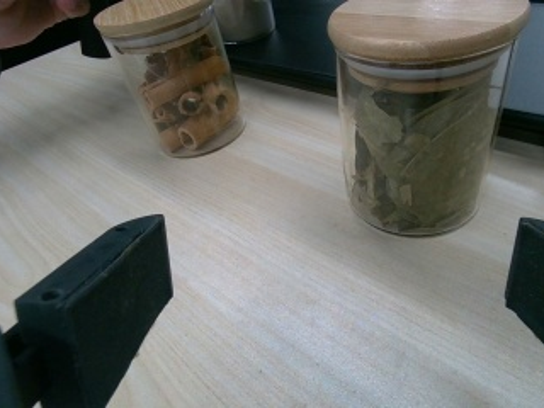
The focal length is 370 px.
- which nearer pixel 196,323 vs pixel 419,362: pixel 419,362
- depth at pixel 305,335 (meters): 0.134
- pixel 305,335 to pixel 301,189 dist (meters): 0.084
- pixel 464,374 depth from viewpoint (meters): 0.111
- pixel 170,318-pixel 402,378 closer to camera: pixel 402,378
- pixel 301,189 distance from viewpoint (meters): 0.196
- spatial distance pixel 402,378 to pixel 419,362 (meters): 0.008
